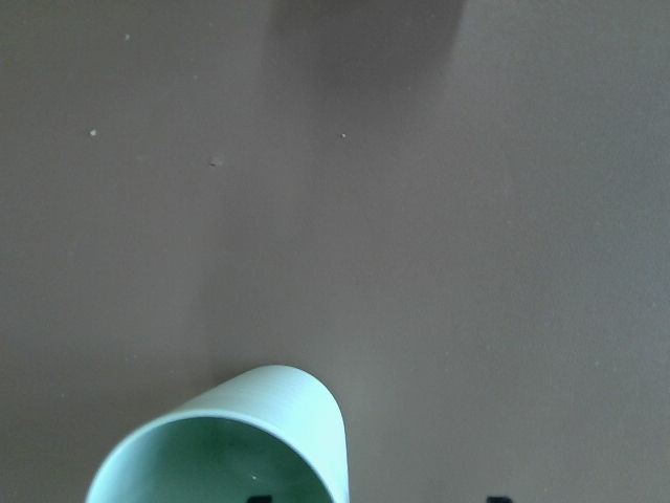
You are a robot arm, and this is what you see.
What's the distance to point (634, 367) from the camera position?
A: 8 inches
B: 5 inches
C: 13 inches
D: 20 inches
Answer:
A
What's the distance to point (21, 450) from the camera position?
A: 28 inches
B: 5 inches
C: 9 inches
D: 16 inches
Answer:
C
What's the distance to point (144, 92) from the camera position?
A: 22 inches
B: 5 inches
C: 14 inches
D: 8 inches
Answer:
D
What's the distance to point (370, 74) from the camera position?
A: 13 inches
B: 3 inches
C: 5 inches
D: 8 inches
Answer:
D
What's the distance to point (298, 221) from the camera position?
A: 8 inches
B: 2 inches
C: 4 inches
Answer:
A
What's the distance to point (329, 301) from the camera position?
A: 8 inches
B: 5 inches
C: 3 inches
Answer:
A
